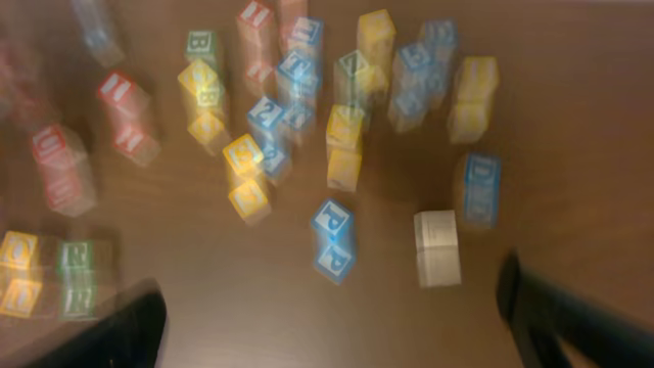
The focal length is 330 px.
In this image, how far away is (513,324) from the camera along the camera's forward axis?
0.088 metres

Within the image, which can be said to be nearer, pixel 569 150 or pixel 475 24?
pixel 569 150

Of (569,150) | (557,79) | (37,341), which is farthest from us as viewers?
(557,79)

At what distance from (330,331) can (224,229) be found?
0.464ft

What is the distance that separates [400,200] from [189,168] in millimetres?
223

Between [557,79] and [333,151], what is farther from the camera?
[557,79]

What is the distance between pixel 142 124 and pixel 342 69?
0.228 meters

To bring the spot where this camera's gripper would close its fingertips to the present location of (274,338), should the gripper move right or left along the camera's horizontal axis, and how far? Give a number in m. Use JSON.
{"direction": "left", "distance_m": 0.045}

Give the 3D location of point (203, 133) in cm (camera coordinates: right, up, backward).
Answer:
(-11.5, 4.7, -31.8)

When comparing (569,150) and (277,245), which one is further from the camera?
(569,150)

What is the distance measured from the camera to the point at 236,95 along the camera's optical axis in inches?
14.78

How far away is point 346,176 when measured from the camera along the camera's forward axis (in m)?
0.332

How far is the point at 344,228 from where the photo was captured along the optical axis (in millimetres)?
323

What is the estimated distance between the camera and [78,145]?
0.359m

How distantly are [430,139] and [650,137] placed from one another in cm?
24.0

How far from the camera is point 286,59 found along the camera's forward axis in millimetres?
388

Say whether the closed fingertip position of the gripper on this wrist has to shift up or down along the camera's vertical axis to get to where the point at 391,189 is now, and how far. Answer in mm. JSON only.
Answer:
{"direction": "up", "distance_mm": 27}

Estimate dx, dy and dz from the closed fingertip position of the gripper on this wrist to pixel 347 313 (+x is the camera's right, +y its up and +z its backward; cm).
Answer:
(2.3, -8.7, -21.3)

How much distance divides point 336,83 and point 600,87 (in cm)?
30.3

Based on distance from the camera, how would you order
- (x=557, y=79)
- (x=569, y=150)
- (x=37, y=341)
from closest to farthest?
(x=37, y=341)
(x=569, y=150)
(x=557, y=79)

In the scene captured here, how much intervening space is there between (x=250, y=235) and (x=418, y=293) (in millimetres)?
171

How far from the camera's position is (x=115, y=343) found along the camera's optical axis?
74mm

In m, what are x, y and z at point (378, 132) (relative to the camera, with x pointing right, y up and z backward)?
(0.060, 0.054, -0.361)

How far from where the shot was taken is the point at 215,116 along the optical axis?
0.324m

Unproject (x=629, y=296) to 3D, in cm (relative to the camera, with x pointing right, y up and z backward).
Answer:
(28.9, -10.8, -31.0)

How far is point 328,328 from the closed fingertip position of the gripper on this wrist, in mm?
232

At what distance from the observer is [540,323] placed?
0.253ft
